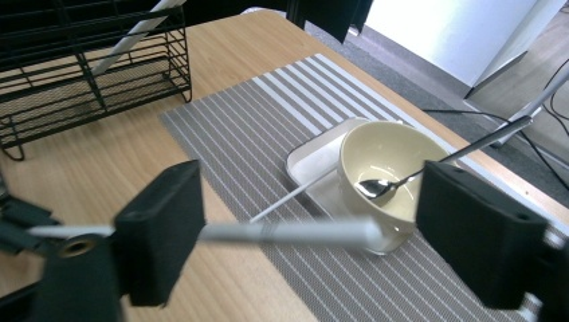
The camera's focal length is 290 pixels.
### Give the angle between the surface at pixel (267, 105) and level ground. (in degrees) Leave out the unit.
0

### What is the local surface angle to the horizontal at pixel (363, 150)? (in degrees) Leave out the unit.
68

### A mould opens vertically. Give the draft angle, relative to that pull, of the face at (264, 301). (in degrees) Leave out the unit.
90

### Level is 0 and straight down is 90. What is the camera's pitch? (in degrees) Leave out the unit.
50

